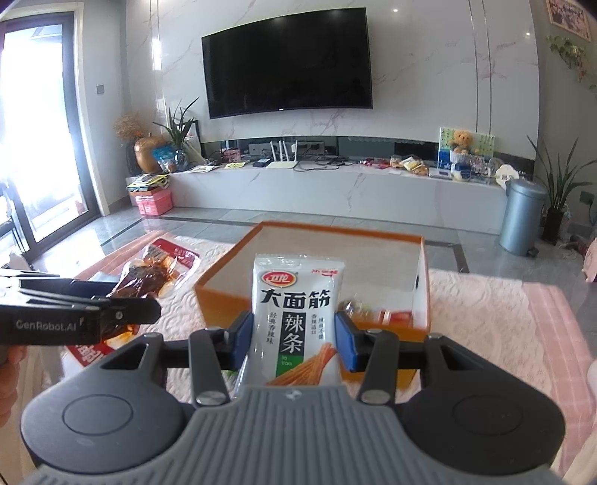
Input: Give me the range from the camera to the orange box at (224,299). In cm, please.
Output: 33.1 centimeters
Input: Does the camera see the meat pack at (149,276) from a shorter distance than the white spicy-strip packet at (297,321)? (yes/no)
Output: no
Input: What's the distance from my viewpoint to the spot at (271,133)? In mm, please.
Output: 1909 millimeters
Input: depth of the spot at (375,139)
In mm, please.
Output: 1716 millimeters
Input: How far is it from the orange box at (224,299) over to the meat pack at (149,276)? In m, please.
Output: 0.138 meters
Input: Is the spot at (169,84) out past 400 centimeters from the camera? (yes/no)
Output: no
